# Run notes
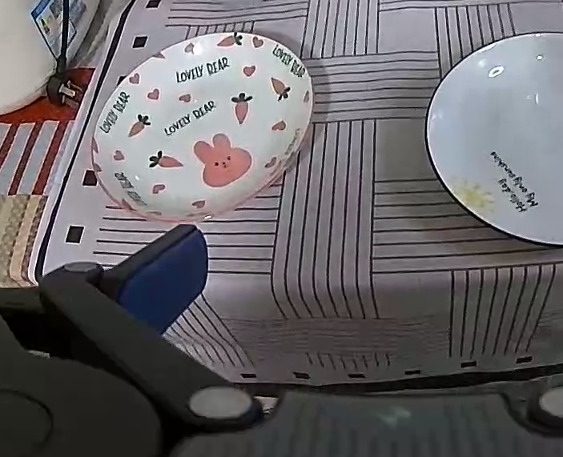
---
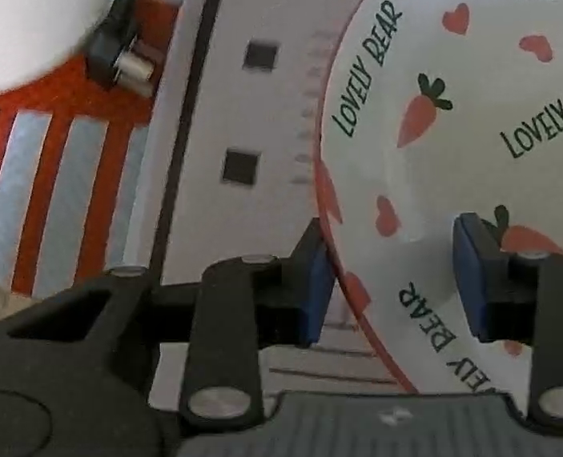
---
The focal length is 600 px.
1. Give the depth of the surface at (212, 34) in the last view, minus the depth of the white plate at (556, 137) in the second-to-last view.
-15.4cm
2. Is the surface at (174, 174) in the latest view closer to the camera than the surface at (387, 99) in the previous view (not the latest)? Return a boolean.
true
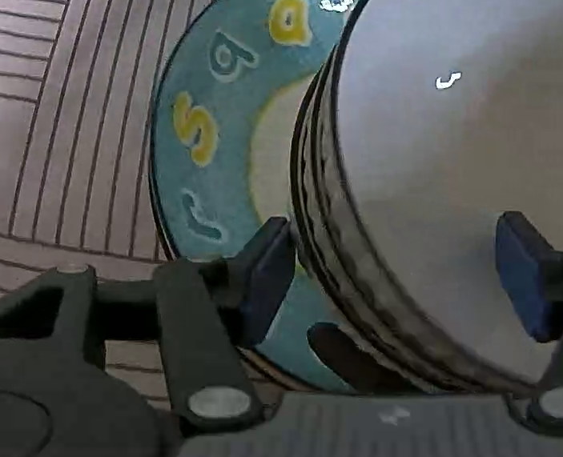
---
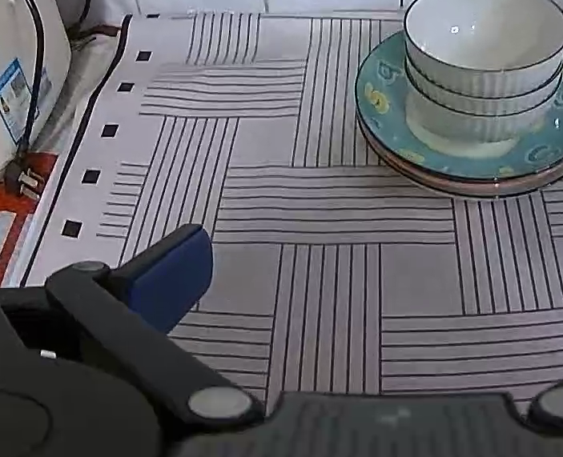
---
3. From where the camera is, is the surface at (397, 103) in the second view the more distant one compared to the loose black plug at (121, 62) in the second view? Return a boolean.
false
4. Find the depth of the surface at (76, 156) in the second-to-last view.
around 23.4cm
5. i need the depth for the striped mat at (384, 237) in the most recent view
around 42.3cm
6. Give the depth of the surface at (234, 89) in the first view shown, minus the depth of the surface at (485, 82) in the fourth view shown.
13.9cm
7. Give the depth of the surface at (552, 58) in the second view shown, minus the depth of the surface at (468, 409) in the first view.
11.9cm
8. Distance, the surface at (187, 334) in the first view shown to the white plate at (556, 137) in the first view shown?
around 35.9cm
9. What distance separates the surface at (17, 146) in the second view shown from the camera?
around 26.9cm
